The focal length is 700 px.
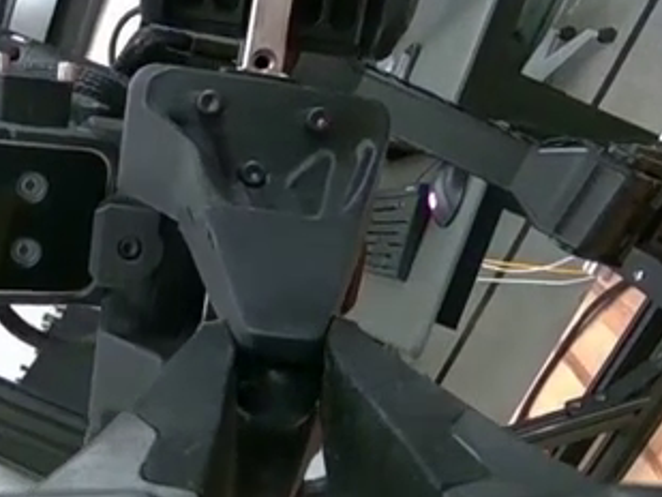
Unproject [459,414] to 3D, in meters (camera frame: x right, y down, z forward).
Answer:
(0.013, 0.017, 0.076)

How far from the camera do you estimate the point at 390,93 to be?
55.1cm

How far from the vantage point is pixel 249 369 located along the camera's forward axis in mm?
100

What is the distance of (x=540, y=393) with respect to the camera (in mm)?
766

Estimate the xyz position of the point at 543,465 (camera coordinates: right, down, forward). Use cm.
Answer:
(1.8, 1.9, 6.6)

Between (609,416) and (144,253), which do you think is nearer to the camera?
(144,253)

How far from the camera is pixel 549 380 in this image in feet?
2.501

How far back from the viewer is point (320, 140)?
0.456ft

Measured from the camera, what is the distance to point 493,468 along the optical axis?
0.065 meters

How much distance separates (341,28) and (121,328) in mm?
88

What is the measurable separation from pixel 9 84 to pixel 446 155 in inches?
17.23

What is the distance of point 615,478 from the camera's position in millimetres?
621

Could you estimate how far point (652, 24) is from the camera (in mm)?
2684

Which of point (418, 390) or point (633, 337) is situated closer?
point (418, 390)

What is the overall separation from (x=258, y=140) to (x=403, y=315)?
968 mm

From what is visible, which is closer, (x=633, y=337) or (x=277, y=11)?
(x=277, y=11)

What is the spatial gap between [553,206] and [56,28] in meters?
3.044

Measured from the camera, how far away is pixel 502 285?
289.6 centimetres

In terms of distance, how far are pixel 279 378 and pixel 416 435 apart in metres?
0.034

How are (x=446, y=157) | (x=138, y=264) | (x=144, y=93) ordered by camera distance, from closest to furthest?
(x=144, y=93), (x=138, y=264), (x=446, y=157)

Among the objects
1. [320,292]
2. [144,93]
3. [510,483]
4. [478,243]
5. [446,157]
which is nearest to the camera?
[510,483]

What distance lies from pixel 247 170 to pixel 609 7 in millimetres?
3262

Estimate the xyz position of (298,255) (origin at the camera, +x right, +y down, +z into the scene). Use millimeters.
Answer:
(-6, 1, 114)
